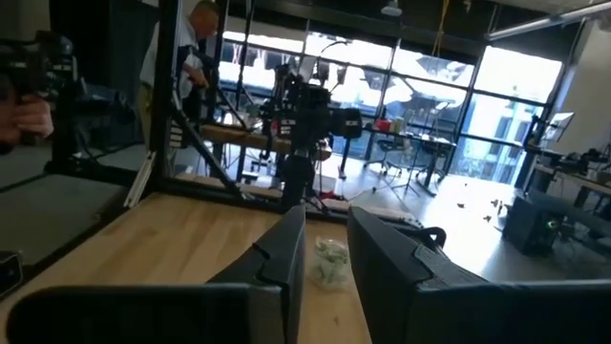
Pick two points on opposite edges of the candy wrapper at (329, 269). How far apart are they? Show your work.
Real size ~ 8.5 cm
Edges: (325, 287), (337, 242)
Size in pixels = sqrt((337 - 325)**2 + (287 - 242)**2) = 47 px
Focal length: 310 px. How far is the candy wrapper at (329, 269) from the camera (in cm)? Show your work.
Distance = focal length * real size / size in pixels = 310 * 8.5 / 47 = 56.1 cm
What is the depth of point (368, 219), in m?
0.095
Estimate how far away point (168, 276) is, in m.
0.503
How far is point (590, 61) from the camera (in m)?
4.012
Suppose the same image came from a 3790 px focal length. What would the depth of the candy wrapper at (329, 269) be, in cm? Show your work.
Distance = focal length * real size / size in pixels = 3790 * 8.5 / 47 = 685.4 cm
